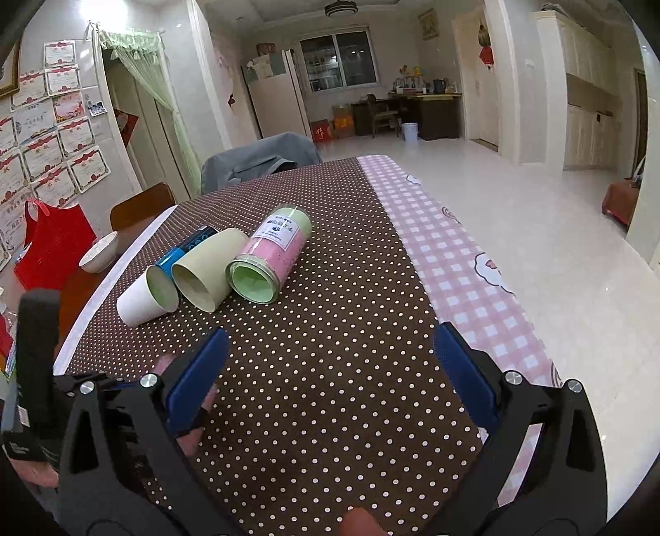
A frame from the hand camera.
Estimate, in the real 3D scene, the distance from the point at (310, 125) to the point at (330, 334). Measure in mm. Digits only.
4863
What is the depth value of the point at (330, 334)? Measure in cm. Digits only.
24.3
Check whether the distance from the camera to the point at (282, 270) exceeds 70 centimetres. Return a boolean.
false
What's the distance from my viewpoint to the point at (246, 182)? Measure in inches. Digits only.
28.0
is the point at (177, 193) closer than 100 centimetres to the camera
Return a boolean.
false
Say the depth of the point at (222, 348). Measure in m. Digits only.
0.101
